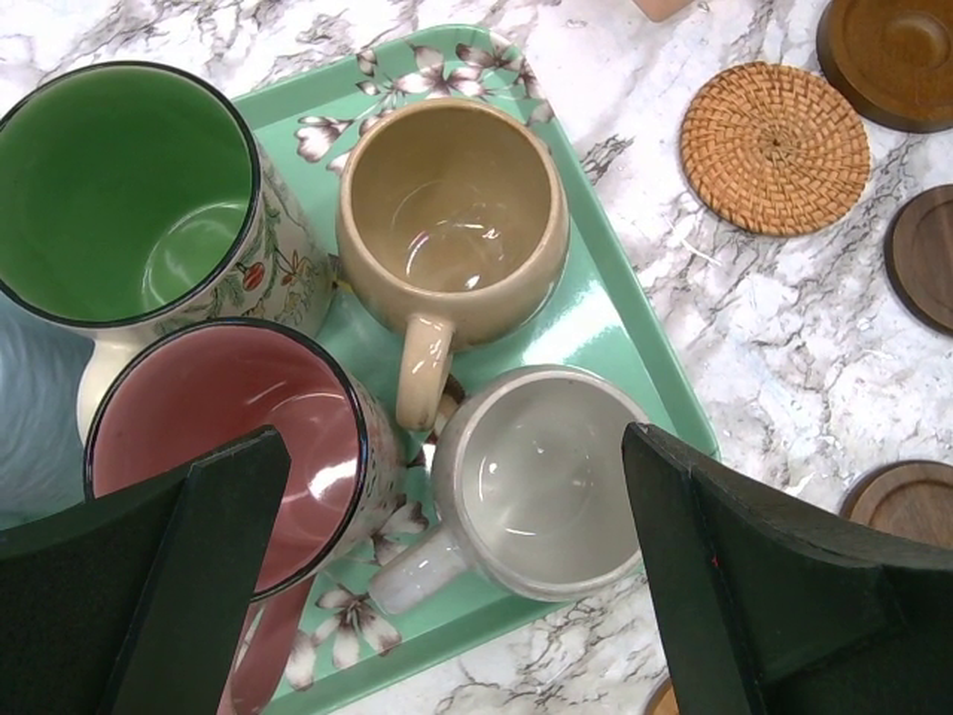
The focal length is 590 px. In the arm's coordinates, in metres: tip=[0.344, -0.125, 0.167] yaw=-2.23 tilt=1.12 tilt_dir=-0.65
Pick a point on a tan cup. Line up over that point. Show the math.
Tan cup: pixel (454, 216)
Going straight down, the gripper lands at: (462, 458)
Error right in the picture ~ -0.007 m
Error up in the picture ~ 0.127 m
Picture right, in the arm's axes = (cos(yaw), sin(yaw)) = (cos(-2.23), sin(-2.23)) = (-0.612, -0.790)
Picture up, in the arm's axes = (-sin(yaw), cos(yaw)) = (0.790, -0.612)
Move = error right * picture right + error up * picture up = -0.007 * (-0.612, -0.790) + 0.127 * (0.790, -0.612) = (0.105, -0.072) m
New position = tip + move = (0.344, -0.125) + (0.105, -0.072) = (0.449, -0.197) m
Distance to move = sqrt(0.105**2 + (-0.072)**2) = 0.127 m
Lined up before moving (within 0.02 m)? 0.127 >= 0.02, so no
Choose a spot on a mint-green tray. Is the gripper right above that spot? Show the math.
Mint-green tray: pixel (600, 326)
Going straight down, the gripper lands at: (462, 458)
Error right in the picture ~ 0.069 m
Error up in the picture ~ 0.076 m
Picture right, in the arm's axes = (cos(yaw), sin(yaw)) = (cos(-2.23), sin(-2.23)) = (-0.612, -0.790)
Picture up, in the arm's axes = (-sin(yaw), cos(yaw)) = (0.790, -0.612)
Move = error right * picture right + error up * picture up = 0.069 * (-0.612, -0.790) + 0.076 * (0.790, -0.612) = (0.018, -0.101) m
New position = tip + move = (0.344, -0.125) + (0.018, -0.101) = (0.362, -0.226) m
Distance to move = sqrt(0.018**2 + (-0.101)**2) = 0.103 m
Lined up (within 0.02 m)? 0.103 >= 0.02, so no
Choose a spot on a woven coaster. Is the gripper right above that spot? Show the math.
Woven coaster: pixel (776, 155)
Going straight down, the gripper lands at: (462, 458)
Error right in the picture ~ 0.172 m
Error up in the picture ~ 0.175 m
Picture right, in the arm's axes = (cos(yaw), sin(yaw)) = (cos(-2.23), sin(-2.23)) = (-0.612, -0.790)
Picture up, in the arm's axes = (-sin(yaw), cos(yaw)) = (0.790, -0.612)
Move = error right * picture right + error up * picture up = 0.172 * (-0.612, -0.790) + 0.175 * (0.790, -0.612) = (0.033, -0.243) m
New position = tip + move = (0.344, -0.125) + (0.033, -0.243) = (0.377, -0.368) m
Distance to move = sqrt(0.033**2 + (-0.243)**2) = 0.245 m
Lined up (within 0.02 m)? 0.245 >= 0.02, so no
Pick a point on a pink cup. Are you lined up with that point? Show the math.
Pink cup: pixel (224, 379)
Going straight down, the gripper lands at: (462, 458)
Error right in the picture ~ -0.094 m
Error up in the picture ~ 0.032 m
Picture right, in the arm's axes = (cos(yaw), sin(yaw)) = (cos(-2.23), sin(-2.23)) = (-0.612, -0.790)
Picture up, in the arm's axes = (-sin(yaw), cos(yaw)) = (0.790, -0.612)
Move = error right * picture right + error up * picture up = -0.094 * (-0.612, -0.790) + 0.032 * (0.790, -0.612) = (0.083, 0.055) m
New position = tip + move = (0.344, -0.125) + (0.083, 0.055) = (0.427, -0.070) m
Distance to move = sqrt(0.083**2 + 0.055**2) = 0.100 m
Lined up (within 0.02 m)? 0.100 >= 0.02, so no
